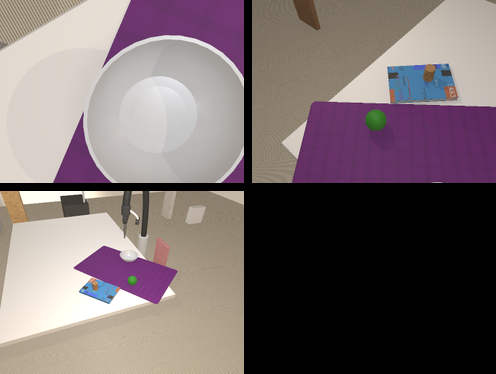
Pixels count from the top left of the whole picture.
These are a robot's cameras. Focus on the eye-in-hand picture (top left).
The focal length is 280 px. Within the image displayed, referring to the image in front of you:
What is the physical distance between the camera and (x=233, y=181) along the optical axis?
264 mm

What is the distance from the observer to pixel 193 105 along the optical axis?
0.252 m

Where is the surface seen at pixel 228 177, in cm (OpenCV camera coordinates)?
(9.8, 8.0, 26.4)

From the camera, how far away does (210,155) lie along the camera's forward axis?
24.0 centimetres

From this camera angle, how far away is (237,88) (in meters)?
0.224

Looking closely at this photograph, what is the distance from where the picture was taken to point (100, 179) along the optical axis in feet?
0.833

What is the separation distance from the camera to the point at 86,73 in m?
0.248

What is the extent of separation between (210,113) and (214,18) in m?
0.082

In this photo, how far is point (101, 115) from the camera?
233 millimetres

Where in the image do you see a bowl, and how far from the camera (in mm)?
[168,118], 252 mm

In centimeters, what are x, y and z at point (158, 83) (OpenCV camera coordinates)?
(3.2, -0.7, 24.9)

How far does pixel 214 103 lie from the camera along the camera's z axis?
9.62 inches
